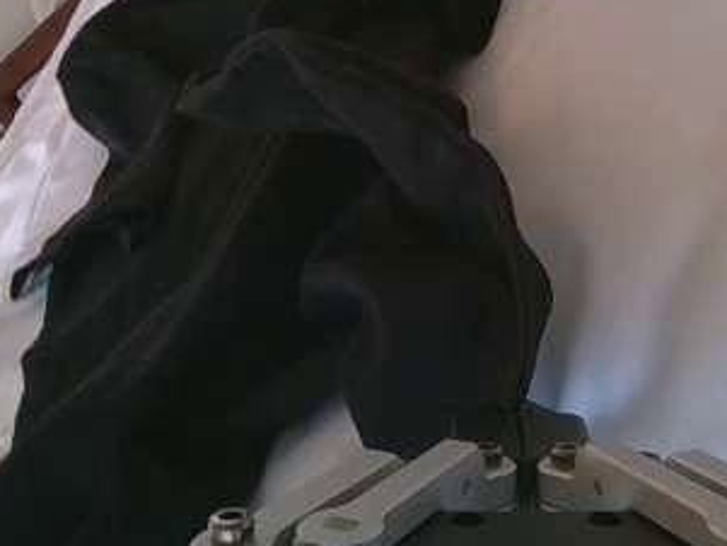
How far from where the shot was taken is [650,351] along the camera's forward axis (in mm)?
253

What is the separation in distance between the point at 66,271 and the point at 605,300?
0.379m

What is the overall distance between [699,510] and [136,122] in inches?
22.74

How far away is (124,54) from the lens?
0.676 metres

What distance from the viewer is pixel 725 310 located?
0.798 feet

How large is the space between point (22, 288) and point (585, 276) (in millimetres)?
419

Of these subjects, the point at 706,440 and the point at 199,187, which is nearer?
the point at 706,440

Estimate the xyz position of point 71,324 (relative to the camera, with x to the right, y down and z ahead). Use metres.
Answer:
(-0.150, 0.026, 0.513)

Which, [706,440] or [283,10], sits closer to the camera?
[706,440]

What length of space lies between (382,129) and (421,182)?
0.019 m

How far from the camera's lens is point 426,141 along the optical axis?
0.855 ft

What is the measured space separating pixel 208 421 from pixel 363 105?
13.8 cm

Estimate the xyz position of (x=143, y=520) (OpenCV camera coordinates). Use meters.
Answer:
(-0.068, 0.077, 0.309)

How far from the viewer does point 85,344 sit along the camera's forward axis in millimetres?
490

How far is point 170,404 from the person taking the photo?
345mm

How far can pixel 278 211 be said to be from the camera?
0.357m

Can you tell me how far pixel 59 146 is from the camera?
0.807m

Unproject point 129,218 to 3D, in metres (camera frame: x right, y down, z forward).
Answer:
(-0.127, -0.031, 0.534)

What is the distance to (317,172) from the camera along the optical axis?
0.363 m
